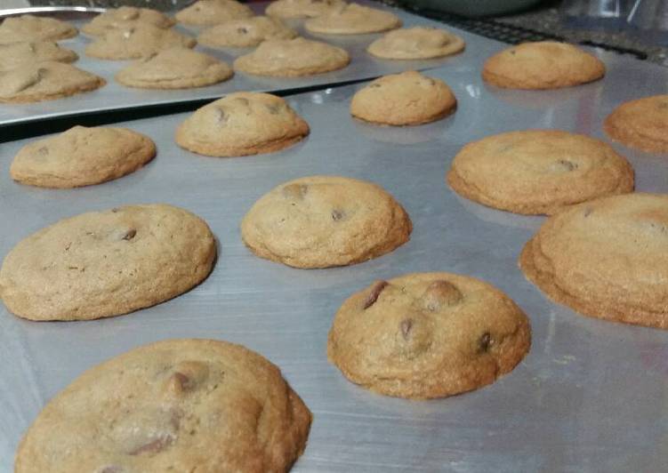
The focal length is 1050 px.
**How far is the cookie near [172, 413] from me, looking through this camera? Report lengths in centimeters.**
Maybe 26.0 centimeters.

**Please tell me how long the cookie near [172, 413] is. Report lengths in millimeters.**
I'd say 69 millimeters.

